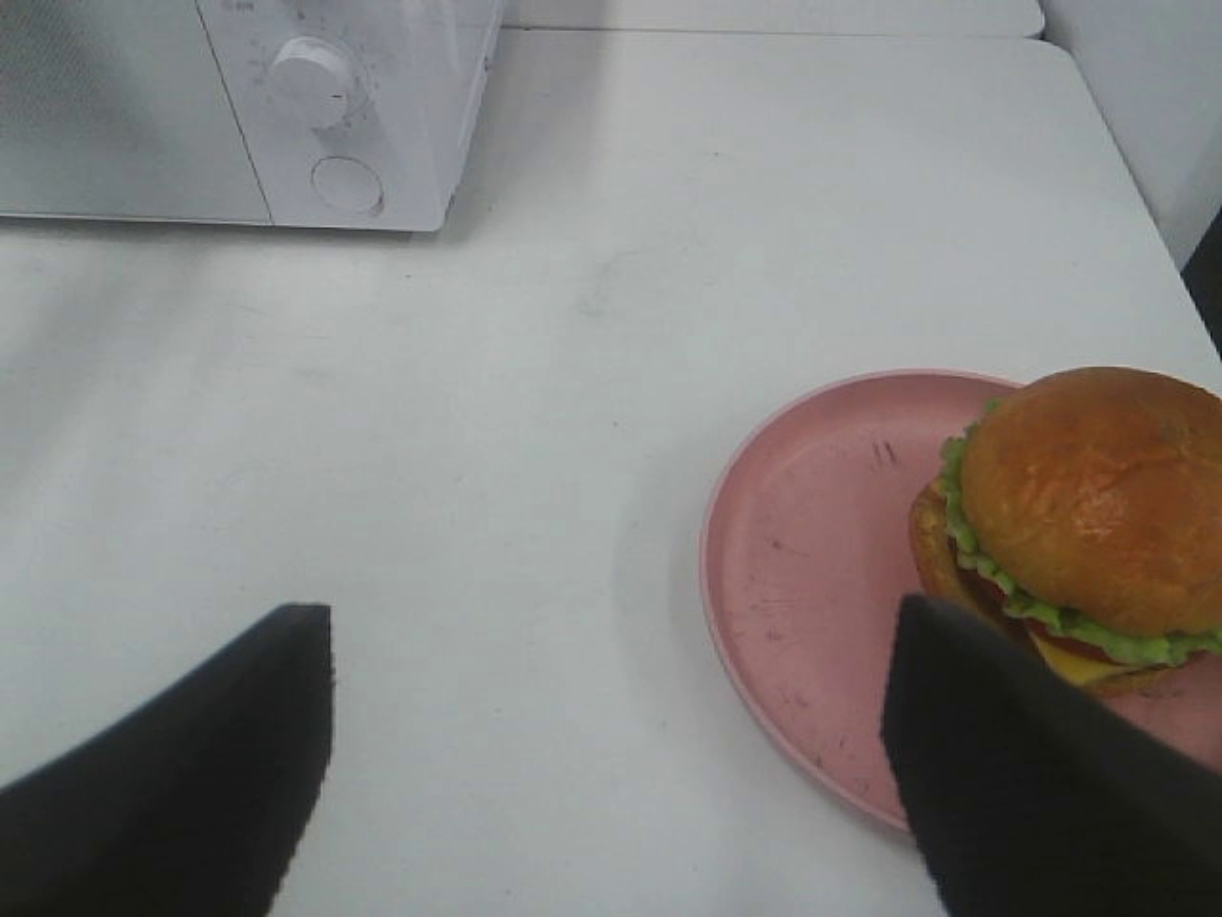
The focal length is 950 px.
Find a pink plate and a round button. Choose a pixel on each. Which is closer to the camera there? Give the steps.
Pink plate: pixel (802, 591), depth: about 39.7 cm
Round button: pixel (344, 186), depth: about 49.4 cm
Comparison: 39.7 < 49.4
Closer: pink plate
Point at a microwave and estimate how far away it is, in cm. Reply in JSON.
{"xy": [247, 104], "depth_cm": 45.9}
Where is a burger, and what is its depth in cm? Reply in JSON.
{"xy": [1081, 526], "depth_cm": 31.1}
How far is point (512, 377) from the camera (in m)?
0.475
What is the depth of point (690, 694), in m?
0.373
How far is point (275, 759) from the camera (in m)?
0.100
